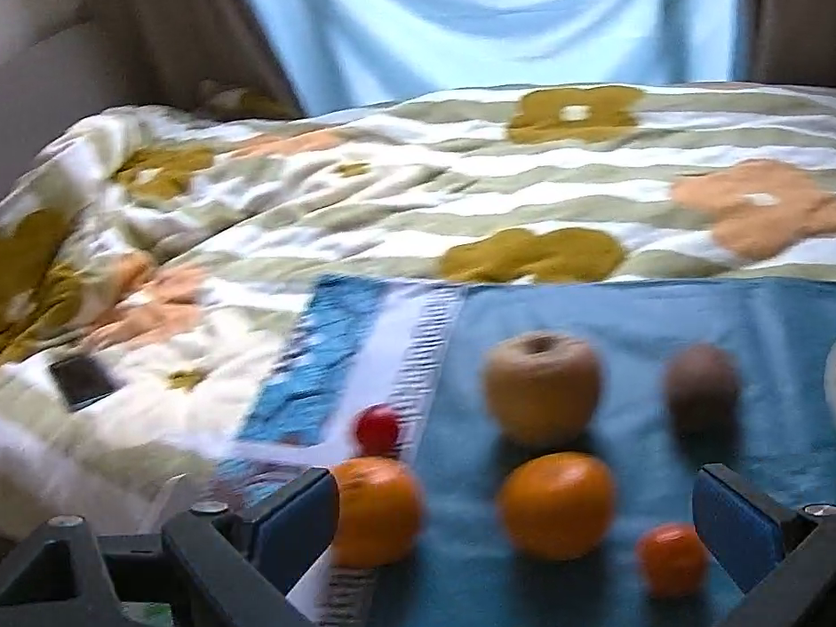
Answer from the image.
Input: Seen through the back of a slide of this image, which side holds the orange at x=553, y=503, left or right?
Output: Left.
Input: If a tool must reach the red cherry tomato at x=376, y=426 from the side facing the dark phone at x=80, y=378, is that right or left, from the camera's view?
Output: Left.
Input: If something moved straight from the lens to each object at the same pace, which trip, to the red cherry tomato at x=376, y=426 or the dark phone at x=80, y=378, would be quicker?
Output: The red cherry tomato.
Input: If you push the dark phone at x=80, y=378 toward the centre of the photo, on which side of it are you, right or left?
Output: Left.
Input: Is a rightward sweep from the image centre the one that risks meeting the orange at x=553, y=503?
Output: Yes.
